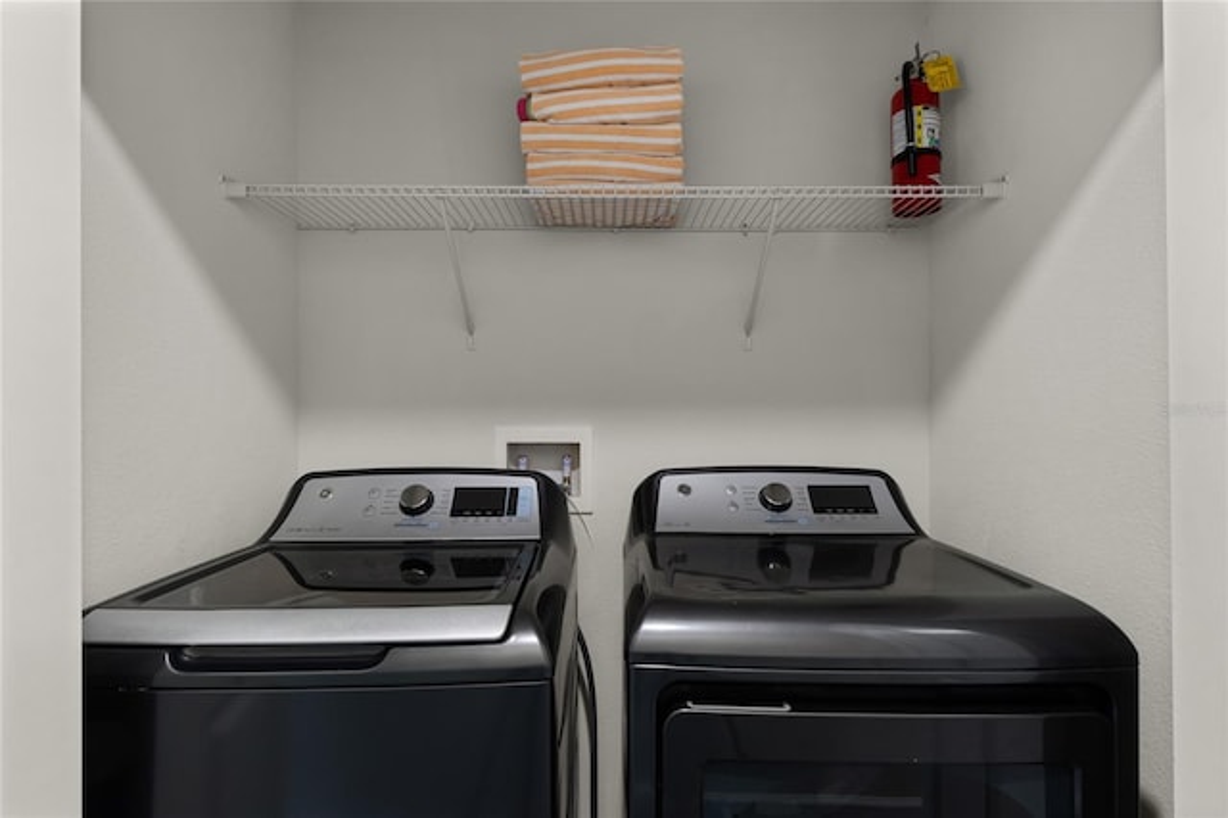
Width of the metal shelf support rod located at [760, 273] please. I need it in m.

0.02m

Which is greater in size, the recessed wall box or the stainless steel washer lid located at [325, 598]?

the stainless steel washer lid

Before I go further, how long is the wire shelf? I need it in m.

1.79m

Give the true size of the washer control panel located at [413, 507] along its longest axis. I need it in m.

0.52m

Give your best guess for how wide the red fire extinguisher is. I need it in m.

0.11m

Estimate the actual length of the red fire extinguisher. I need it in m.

0.36m

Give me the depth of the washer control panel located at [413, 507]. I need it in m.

1.66m

